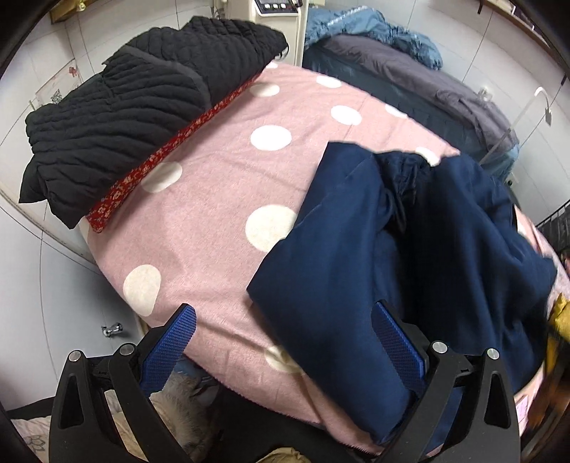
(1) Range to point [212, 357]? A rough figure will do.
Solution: About 22 cm.
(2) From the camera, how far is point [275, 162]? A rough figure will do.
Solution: About 33 cm.
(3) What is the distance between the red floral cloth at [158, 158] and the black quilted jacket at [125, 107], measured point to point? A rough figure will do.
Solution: About 12 cm.
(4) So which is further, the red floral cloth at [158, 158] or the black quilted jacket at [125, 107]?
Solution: The red floral cloth.
